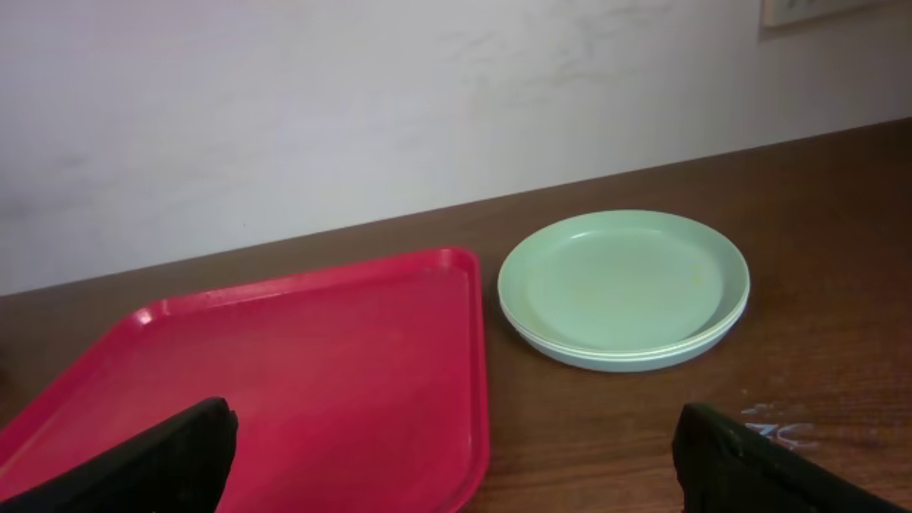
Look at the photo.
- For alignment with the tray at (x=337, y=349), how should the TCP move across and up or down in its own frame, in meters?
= left 0.103, down 0.173
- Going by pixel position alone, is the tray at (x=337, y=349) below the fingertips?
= no
